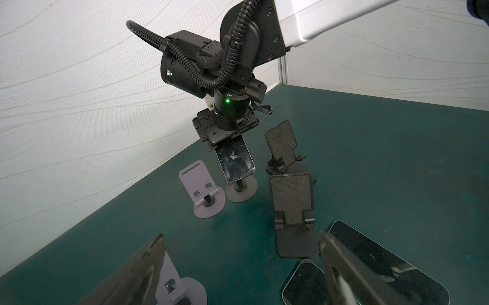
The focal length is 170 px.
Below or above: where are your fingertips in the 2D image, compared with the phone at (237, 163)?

below

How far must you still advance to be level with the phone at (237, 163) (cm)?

26.7 centimeters

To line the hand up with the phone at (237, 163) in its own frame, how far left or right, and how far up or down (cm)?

left by 0.5 centimeters, then down by 11.7 centimeters

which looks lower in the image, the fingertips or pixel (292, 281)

pixel (292, 281)

